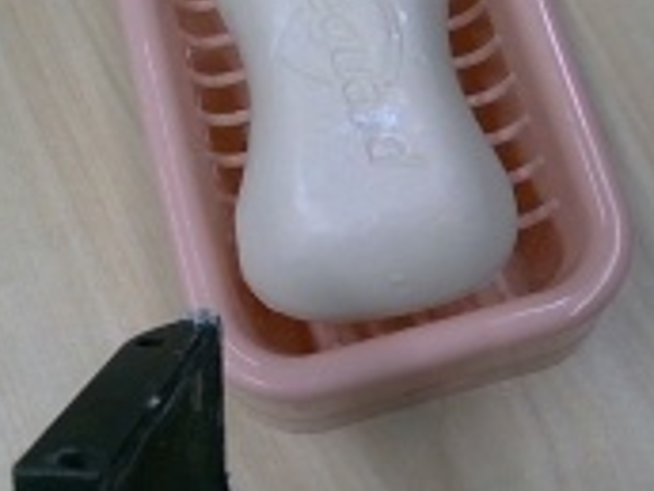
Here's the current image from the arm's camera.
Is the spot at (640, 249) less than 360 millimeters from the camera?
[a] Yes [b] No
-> [a] Yes
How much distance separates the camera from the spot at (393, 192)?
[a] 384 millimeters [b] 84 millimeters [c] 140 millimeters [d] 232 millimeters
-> [c] 140 millimeters
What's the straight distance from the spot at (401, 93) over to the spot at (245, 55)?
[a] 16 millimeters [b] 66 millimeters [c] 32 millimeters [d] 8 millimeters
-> [c] 32 millimeters
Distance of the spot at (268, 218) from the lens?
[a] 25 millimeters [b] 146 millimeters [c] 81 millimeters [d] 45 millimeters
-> [b] 146 millimeters
